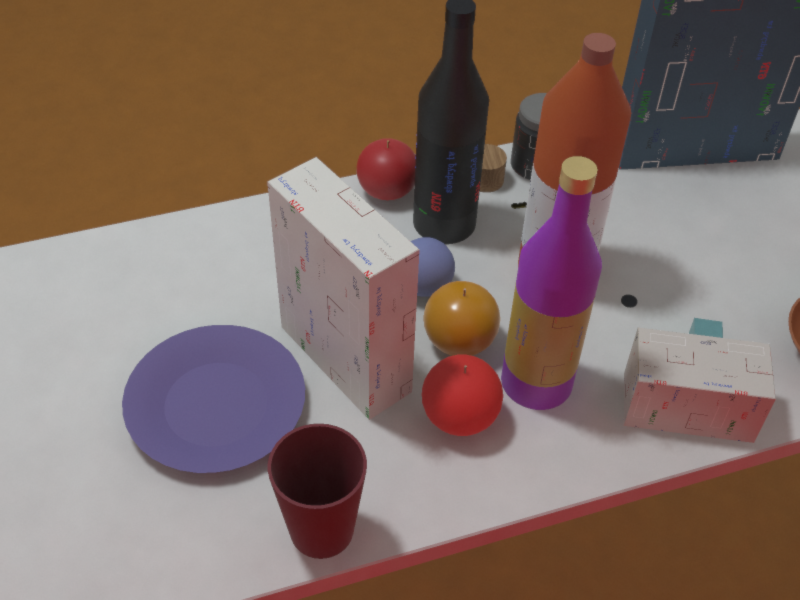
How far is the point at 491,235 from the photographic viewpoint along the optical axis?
1266mm

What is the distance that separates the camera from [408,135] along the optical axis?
2.641 m

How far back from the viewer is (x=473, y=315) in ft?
3.588

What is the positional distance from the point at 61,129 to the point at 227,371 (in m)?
1.715

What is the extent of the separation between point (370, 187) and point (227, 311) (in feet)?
0.756

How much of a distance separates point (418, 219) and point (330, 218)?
29.2cm

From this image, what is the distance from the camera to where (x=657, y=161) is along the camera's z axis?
4.404 feet

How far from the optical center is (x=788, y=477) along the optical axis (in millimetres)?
2020

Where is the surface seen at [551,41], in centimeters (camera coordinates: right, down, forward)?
(41.4, -70.6, 291.0)

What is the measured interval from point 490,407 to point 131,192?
1655 mm

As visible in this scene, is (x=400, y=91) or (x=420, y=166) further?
(x=400, y=91)

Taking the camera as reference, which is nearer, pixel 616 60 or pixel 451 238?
pixel 451 238

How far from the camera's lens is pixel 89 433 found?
1072 millimetres

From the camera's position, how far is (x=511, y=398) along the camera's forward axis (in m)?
1.110

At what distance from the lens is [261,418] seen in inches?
42.65

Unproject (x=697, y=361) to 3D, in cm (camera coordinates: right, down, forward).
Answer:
(29.3, 6.1, 105.0)

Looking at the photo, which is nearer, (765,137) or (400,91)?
(765,137)
